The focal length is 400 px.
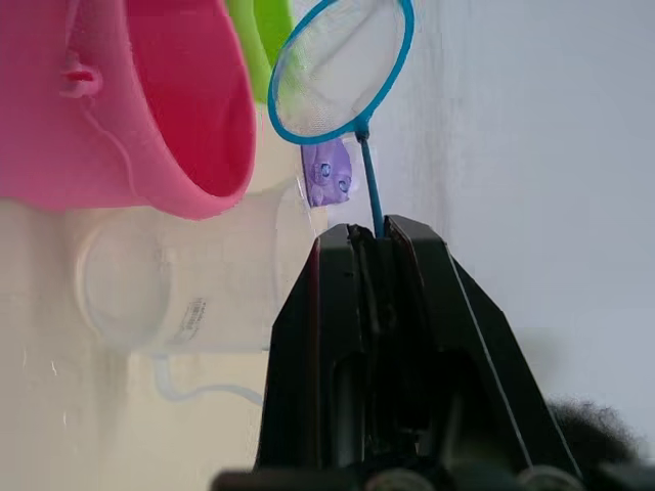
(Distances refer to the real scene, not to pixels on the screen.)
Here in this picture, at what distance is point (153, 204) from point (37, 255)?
93mm

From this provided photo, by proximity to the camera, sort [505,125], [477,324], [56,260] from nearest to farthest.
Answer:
[477,324]
[56,260]
[505,125]

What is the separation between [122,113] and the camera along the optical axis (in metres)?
0.114

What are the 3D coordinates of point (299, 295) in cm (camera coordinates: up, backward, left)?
(-0.9, -6.8, 0.5)

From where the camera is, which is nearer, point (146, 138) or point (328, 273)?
point (328, 273)

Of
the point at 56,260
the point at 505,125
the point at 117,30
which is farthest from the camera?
the point at 505,125

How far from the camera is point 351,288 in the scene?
0.065m

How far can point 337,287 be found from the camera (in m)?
0.065

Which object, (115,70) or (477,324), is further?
(115,70)

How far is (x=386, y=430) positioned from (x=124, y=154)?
112mm

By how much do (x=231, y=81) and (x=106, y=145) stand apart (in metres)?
0.090

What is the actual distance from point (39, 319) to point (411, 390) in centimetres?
20.0

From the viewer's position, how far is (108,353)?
0.733 feet

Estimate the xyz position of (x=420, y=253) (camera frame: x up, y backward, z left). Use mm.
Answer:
(-2, -69, -16)

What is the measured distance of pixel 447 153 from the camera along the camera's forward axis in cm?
76.6

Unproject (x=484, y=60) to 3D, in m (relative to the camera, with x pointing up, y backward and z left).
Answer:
(0.317, -0.696, -0.274)

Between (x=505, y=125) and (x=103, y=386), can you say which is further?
(x=505, y=125)

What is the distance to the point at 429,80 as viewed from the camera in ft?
2.393

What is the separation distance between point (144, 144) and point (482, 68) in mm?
722

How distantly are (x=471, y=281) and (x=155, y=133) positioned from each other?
100 millimetres

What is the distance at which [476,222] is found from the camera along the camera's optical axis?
78.8cm

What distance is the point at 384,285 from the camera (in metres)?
0.071

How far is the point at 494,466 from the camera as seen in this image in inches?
2.31
